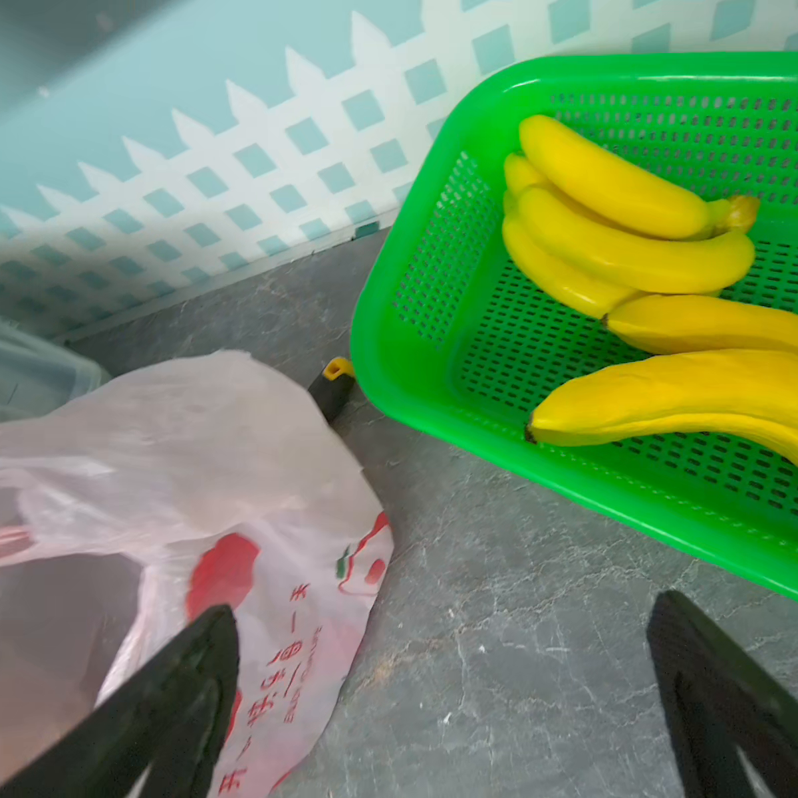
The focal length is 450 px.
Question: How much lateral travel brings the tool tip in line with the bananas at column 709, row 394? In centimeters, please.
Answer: Seen from the wrist camera, the bananas at column 709, row 394 is offset from the fingertips by 13.8 centimeters to the right.

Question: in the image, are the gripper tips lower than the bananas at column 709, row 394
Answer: Yes.

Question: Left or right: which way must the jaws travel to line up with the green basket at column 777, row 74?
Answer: Relative to my fingers, the green basket at column 777, row 74 is on my right.

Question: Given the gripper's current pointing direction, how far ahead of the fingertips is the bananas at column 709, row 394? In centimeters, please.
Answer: Along the gripper's pointing direction, the bananas at column 709, row 394 lies ahead of the fingertips by 14.4 centimeters.

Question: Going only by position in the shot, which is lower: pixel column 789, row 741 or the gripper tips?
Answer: In the shot, pixel column 789, row 741 appears lower than the gripper tips.

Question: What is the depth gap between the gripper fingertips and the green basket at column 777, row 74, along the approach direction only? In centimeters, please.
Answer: Ignoring sideways offset, the green basket at column 777, row 74 is ahead of the fingertips along the gripper's axis by 24.7 centimeters.

